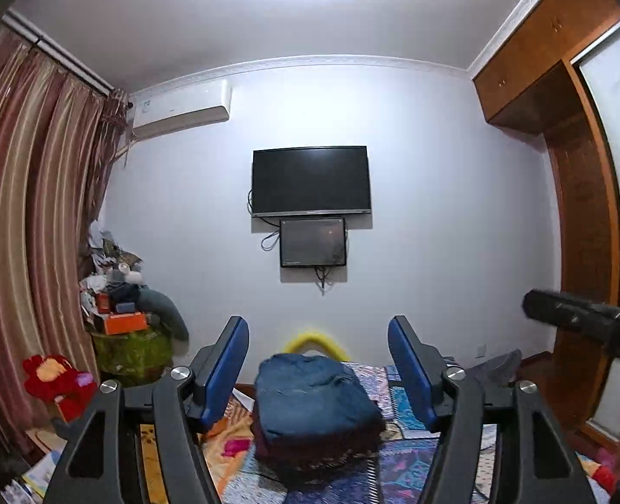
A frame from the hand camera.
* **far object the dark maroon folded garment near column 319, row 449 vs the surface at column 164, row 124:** surface at column 164, row 124
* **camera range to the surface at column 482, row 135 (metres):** 1.58
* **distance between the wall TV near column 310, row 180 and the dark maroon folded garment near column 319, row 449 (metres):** 1.40
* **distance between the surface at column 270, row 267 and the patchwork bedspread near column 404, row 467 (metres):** 1.34
